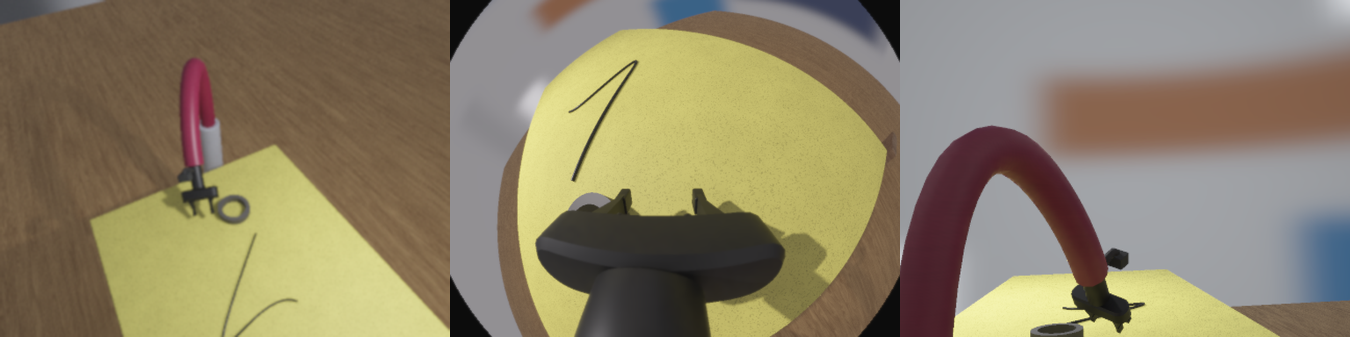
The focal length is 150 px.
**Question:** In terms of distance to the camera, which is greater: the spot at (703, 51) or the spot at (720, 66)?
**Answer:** the spot at (703, 51)

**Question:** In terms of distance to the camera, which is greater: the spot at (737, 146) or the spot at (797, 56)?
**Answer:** the spot at (797, 56)

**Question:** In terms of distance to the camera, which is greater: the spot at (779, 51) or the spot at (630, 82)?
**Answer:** the spot at (779, 51)

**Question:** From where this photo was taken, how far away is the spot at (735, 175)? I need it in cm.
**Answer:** 14.7 cm

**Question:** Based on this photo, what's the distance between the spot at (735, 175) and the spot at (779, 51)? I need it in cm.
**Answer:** 253.3 cm

